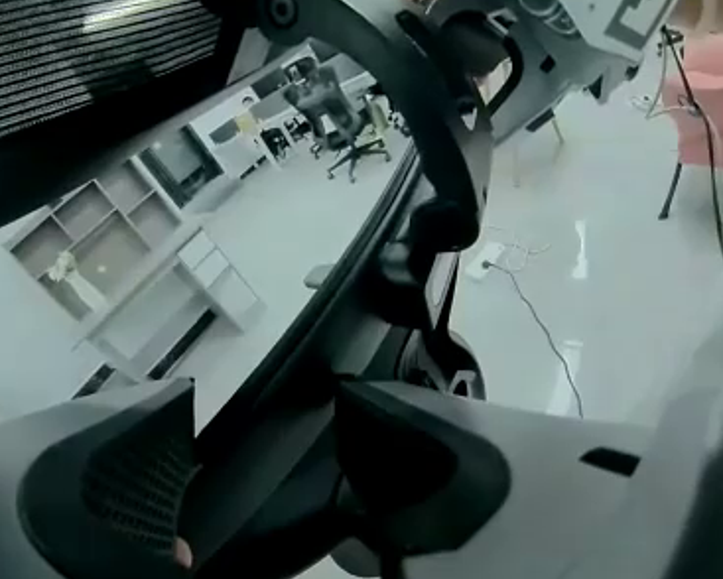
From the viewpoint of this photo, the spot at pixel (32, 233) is 35.6 inches away.
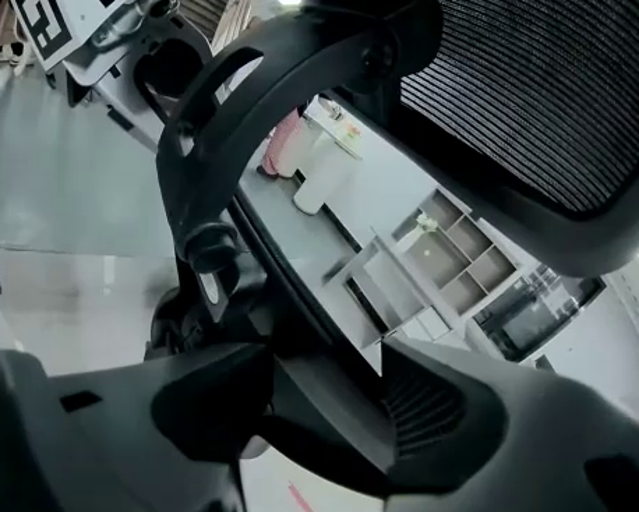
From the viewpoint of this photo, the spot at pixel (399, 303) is 67.2 inches away.
